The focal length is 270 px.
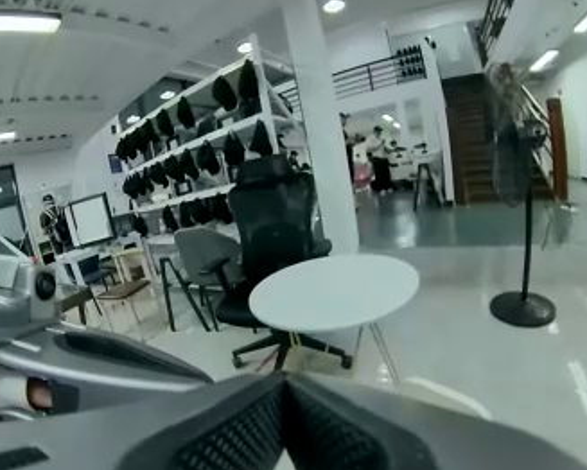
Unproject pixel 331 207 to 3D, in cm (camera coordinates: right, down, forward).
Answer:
(29.7, -21.9, 210.1)

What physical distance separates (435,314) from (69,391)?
183.5 centimetres

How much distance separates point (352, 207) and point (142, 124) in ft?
6.667

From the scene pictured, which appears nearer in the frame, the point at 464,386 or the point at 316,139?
the point at 464,386

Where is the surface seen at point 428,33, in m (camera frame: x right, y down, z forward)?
(3.864, -5.808, 6.227)

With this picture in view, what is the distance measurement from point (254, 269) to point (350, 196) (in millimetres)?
1023

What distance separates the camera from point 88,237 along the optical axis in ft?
6.913

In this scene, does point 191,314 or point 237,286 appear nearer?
point 237,286

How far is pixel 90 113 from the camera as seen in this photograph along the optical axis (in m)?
3.289

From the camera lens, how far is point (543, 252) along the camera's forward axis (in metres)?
1.504

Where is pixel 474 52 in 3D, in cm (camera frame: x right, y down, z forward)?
(492.6, -496.3, 570.9)

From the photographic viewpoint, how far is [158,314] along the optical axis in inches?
89.00

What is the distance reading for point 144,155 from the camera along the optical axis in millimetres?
2356

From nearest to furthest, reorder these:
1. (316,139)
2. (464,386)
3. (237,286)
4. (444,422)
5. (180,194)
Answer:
(444,422) → (464,386) → (237,286) → (316,139) → (180,194)

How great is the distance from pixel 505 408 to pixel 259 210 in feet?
4.971

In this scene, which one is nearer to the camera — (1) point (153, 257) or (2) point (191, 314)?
(2) point (191, 314)

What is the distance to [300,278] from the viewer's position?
2.824ft

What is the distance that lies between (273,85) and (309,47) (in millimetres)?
431

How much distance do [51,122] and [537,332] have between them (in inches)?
233.95

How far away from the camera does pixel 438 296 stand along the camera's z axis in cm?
175.7

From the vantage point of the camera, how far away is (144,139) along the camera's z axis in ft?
7.321

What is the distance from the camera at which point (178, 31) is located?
2.308 metres

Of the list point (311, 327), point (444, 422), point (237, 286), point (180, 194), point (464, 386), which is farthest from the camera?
point (180, 194)
